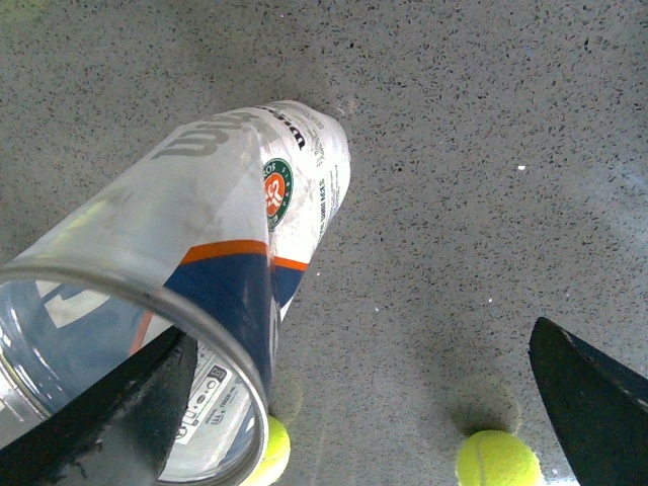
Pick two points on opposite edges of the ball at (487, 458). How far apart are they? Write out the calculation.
Actual size ≈ 6.5 cm
Edges: (458, 458), (537, 458)
Apparent size = 537 − 458 = 79 px
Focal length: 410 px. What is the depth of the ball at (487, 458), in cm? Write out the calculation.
Depth = focal length × actual size ÷ apparent size = 410 × 6.5 ÷ 79 = 33.7 cm
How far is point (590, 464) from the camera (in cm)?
8.1
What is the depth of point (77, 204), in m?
0.329
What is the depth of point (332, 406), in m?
0.391
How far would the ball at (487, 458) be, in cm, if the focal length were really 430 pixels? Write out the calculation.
Depth = focal length × actual size ÷ apparent size = 430 × 6.5 ÷ 79 = 35.4 cm
